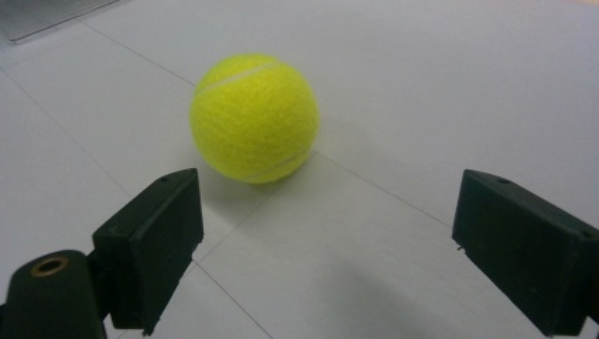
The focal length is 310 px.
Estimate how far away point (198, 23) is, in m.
0.32
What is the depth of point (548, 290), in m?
0.06
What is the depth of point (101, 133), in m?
0.22
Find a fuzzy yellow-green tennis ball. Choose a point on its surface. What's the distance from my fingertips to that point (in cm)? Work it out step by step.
Where the fingertips would meet: pixel (323, 187), depth ≈ 11.2 cm
Fuzzy yellow-green tennis ball: pixel (252, 110), depth ≈ 13.3 cm
Ahead = object depth − fingertip depth = 13.3 − 11.2 = 2.1 cm
Right of the fingertips ≈ -2.9 cm
Down from the fingertips ≈ -3.2 cm
Straight-line distance = √(ahead² + right² + down²) = √(2.1² + (-2.9)² + (-3.2)²) = 4.8 cm
